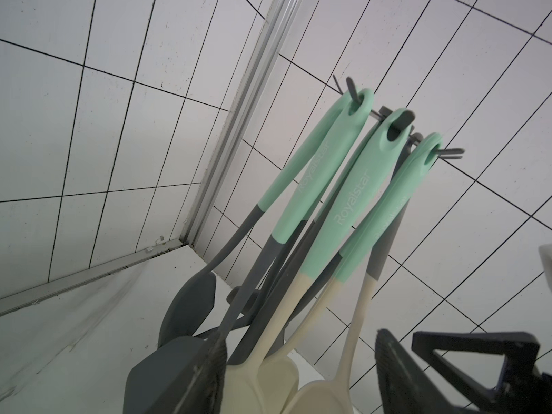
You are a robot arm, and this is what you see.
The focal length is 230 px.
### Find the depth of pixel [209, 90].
16.8 in

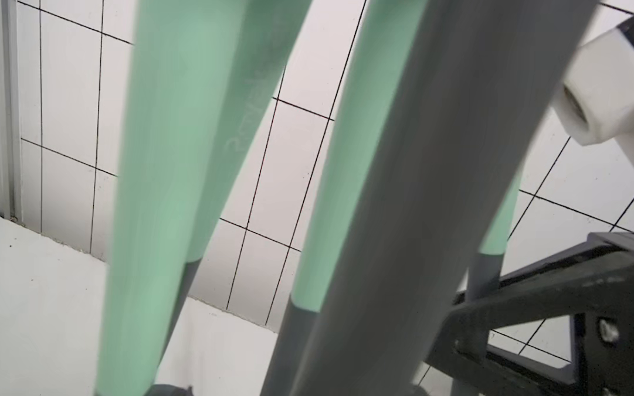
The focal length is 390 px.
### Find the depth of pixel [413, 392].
3.6 in

